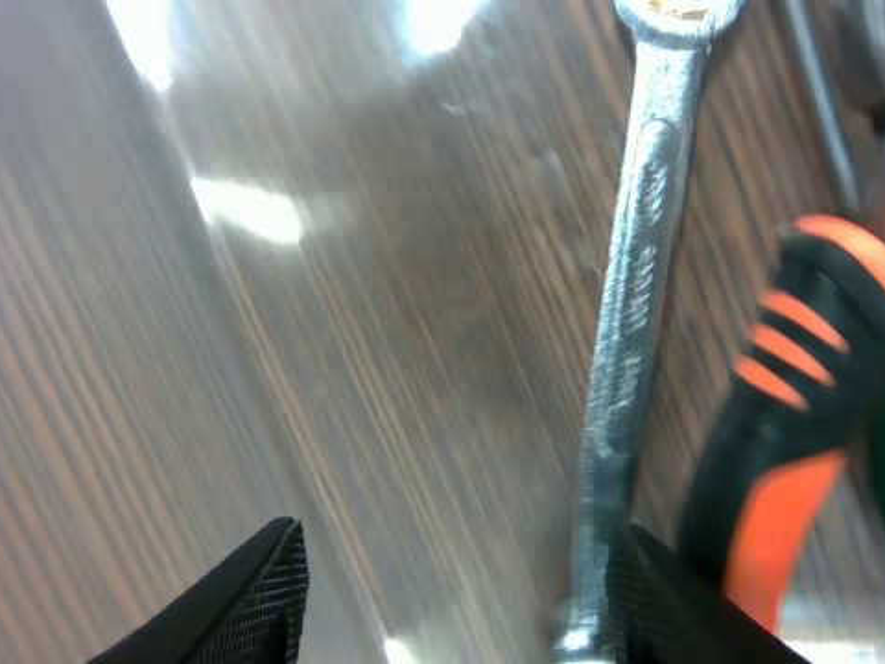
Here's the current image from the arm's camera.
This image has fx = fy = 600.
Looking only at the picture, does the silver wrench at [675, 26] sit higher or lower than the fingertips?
higher
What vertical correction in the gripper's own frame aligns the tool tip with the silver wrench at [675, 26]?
7.6 cm up
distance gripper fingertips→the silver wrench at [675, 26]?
~9.1 cm
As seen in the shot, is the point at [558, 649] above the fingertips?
no
